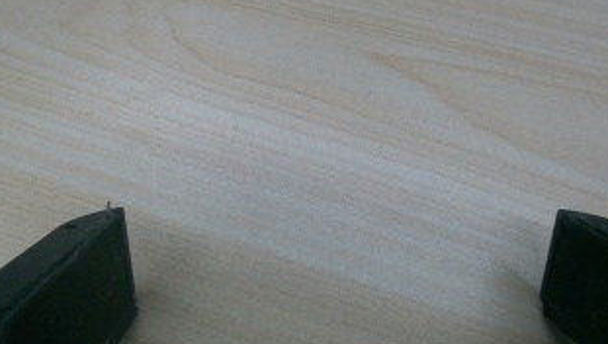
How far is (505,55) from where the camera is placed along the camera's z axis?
5.27 inches

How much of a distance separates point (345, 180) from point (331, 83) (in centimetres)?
3.3

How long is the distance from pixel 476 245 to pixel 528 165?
1.15 inches

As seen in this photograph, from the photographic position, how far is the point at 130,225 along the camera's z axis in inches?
4.11

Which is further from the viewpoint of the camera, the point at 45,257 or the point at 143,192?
the point at 143,192

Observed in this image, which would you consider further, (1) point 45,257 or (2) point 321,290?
(2) point 321,290

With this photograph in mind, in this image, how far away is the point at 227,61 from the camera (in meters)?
0.132

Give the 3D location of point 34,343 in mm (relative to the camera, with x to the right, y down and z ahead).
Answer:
(-37, 23, 56)

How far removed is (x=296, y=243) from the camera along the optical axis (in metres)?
0.102

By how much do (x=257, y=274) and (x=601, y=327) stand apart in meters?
0.067

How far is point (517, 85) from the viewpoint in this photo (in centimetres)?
12.8

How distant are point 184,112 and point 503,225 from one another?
0.090m

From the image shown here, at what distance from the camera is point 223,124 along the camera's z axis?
0.120 metres

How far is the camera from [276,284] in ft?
0.319

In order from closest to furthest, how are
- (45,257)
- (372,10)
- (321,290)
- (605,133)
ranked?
1. (45,257)
2. (321,290)
3. (605,133)
4. (372,10)

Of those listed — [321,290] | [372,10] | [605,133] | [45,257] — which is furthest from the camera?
[372,10]

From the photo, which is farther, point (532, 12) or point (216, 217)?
point (532, 12)

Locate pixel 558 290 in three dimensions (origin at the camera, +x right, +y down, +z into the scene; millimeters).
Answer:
(49, 23, 81)

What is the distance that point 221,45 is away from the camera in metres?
0.135

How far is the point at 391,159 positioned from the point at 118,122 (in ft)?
0.252

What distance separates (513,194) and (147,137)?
98 millimetres

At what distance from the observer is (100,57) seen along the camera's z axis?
0.433 feet

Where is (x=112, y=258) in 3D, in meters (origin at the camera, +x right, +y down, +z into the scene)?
(-0.034, 0.016, 0.075)
